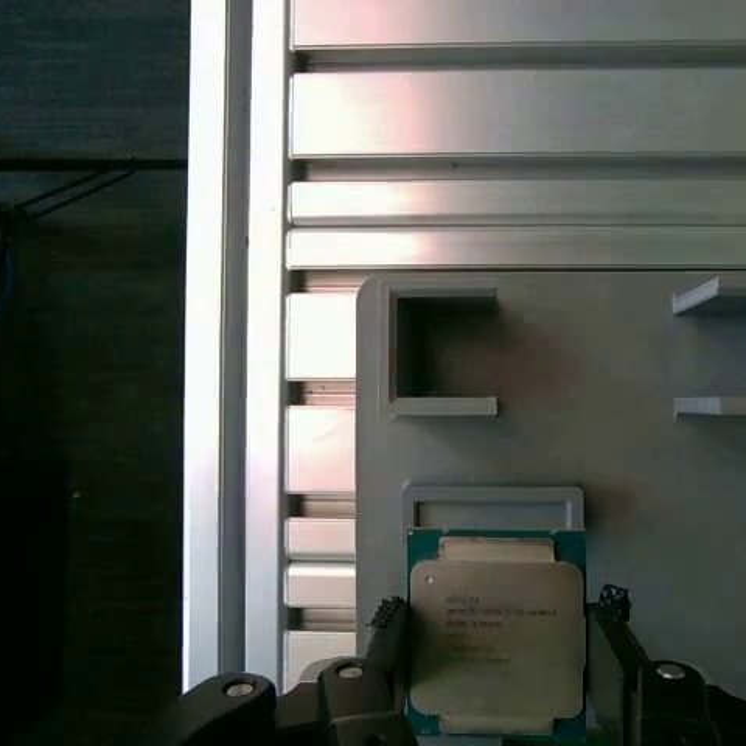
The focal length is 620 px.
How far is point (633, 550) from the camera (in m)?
0.206
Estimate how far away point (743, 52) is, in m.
0.214
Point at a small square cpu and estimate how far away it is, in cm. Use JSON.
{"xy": [498, 597], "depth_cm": 15.2}
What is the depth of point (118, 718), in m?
1.062
